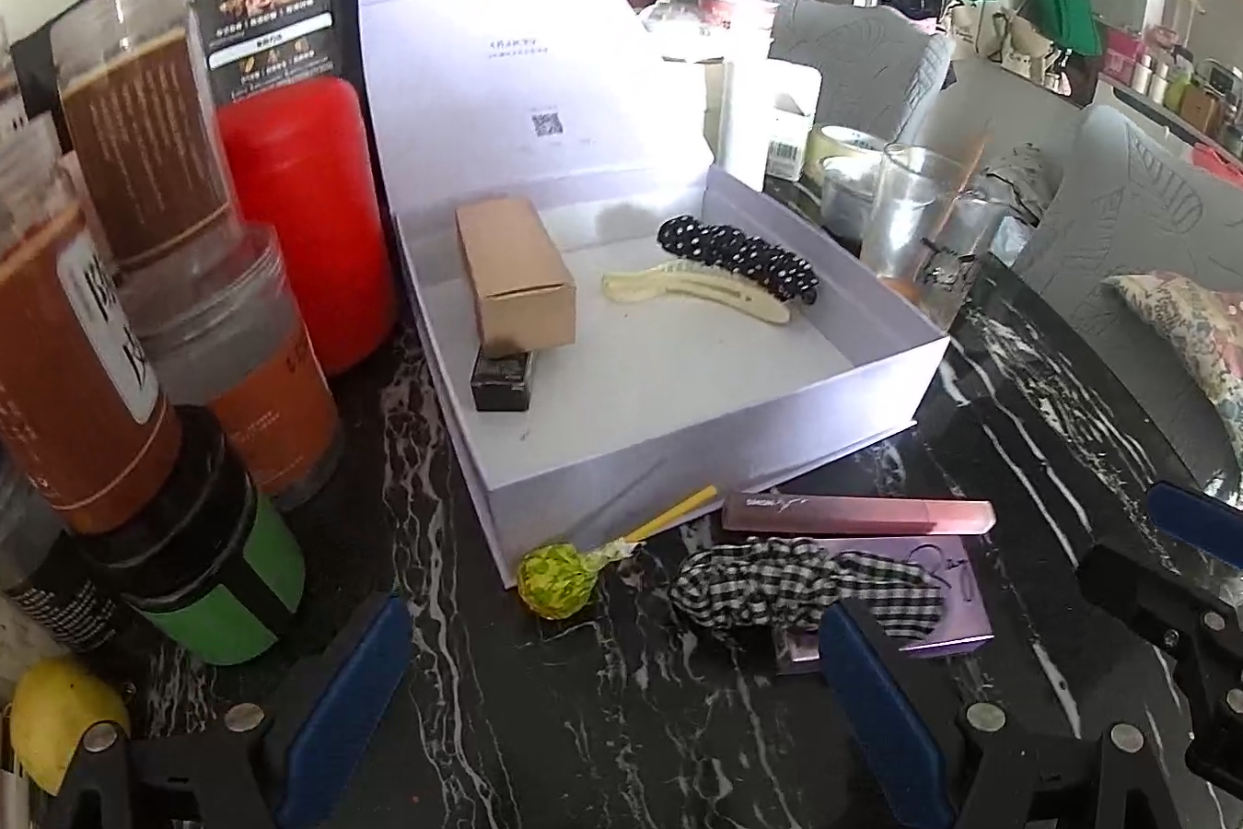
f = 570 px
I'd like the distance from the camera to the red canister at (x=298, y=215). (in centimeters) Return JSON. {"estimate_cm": 21.5}
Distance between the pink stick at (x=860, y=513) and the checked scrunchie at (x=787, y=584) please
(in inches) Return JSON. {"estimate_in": 2.8}
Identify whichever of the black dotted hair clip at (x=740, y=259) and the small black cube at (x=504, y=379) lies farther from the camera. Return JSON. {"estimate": "black dotted hair clip"}
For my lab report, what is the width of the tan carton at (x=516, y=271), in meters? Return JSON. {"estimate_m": 0.044}
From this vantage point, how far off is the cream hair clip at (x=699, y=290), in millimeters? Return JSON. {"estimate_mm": 331}
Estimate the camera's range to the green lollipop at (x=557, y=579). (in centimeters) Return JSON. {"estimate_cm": 18.7}
